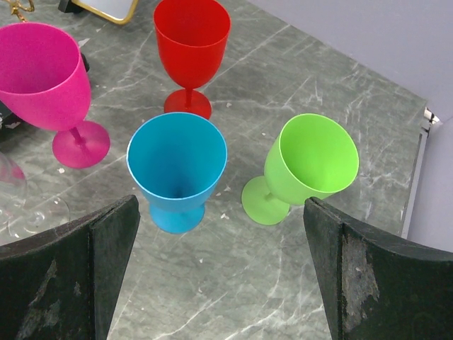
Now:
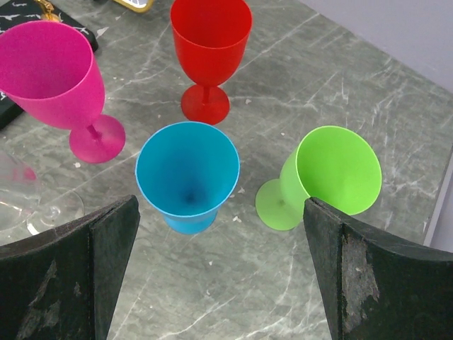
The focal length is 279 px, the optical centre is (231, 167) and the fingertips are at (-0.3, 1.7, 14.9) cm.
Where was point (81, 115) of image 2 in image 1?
[67, 114]
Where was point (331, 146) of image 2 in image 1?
[311, 135]
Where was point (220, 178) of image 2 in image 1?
[207, 170]
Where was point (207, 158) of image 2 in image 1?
[194, 150]
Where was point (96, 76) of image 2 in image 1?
[83, 75]
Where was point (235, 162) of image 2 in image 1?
[223, 149]
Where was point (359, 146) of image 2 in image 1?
[337, 132]
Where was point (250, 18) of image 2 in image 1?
[228, 20]
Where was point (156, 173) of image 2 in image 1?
[145, 166]
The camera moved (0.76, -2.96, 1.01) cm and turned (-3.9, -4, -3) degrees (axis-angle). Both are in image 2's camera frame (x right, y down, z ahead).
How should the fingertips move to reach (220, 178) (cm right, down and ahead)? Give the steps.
Same point in image 1: (207, 170)
Lens distortion: small
With the camera's turn undone = (207, 170) rotated by (3.9, 4, 3) degrees = (227, 150)
Parallax in y = 150 - 178 = -28 px
Pixels from centre = 150 - 167 = -17 px
Depth = (focal length * move down - pixels from centre * move ahead) / parallax = (279 * (-2.96) - (-17) * 1.01) / (-28) = (-825.84 - (-17.17)) / (-28) = -808.67 / (-28) = 28.9 cm
Right of the camera = (x - centre x) * depth / focal length = (220 - 231) * 28.9 / 279 = -1.1 cm
Down from the camera = (y - centre y) * depth / focal length = (178 - 167) * 28.9 / 279 = 1.1 cm
From the fingertips = (right, down, depth) - fingertips = (-1.1, 1.1, 28.9) - (-0.3, 1.7, 14.9) = (-0.8, -0.6, 14.0) cm
Would closing now pinch that exact spot? no
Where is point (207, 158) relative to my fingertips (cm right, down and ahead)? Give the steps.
Same point in image 1: (194, 150)
Lens distortion: small
With the camera's turn undone = (194, 150) rotated by (3.9, 4, 3) degrees = (215, 130)
Parallax in y = 130 - 158 = -28 px
Pixels from centre = 130 - 167 = -37 px
Depth = (focal length * move down - pixels from centre * move ahead) / parallax = (279 * (-2.96) - (-37) * 1.01) / (-28) = (-825.84 - (-37.37)) / (-28) = -788.47 / (-28) = 28.2 cm
Right of the camera = (x - centre x) * depth / focal length = (207 - 231) * 28.2 / 279 = -2.4 cm
Down from the camera = (y - centre y) * depth / focal length = (158 - 167) * 28.2 / 279 = -0.9 cm
From the fingertips = (right, down, depth) - fingertips = (-2.4, -0.9, 28.2) - (-0.3, 1.7, 14.9) = (-2.1, -2.6, 13.3) cm
Would closing now pinch that exact spot? no
